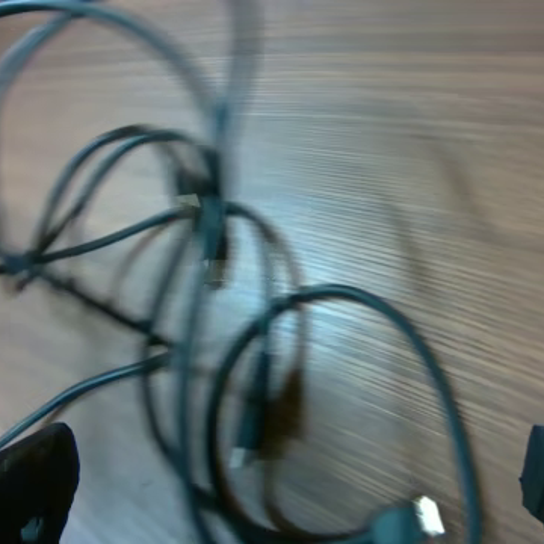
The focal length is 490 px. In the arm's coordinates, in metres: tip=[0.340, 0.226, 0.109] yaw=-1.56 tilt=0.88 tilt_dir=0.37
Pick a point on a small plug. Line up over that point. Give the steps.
Small plug: at (250, 435)
Where the gripper would land: (423, 460)
Offset right in the image ≈ -0.080 m
Offset up in the image ≈ 0.011 m
Image right, in the arm's axes = (cos(yaw), sin(yaw)) = (cos(-1.56), sin(-1.56)) = (0.011, -1.000)
Image up, in the arm's axes = (-sin(yaw), cos(yaw)) = (1.000, 0.011)
Move = offset right * image right + offset up * image up = -0.080 * (0.011, -1.000) + 0.011 * (1.000, 0.011) = (0.010, 0.080) m
New position = tip + move = (0.340, 0.226) + (0.010, 0.080) = (0.350, 0.306) m
Distance to move = sqrt(0.010^2 + 0.080^2) = 0.081 m
Lined up already (within 0.02 m)? 0.081 >= 0.02, so no
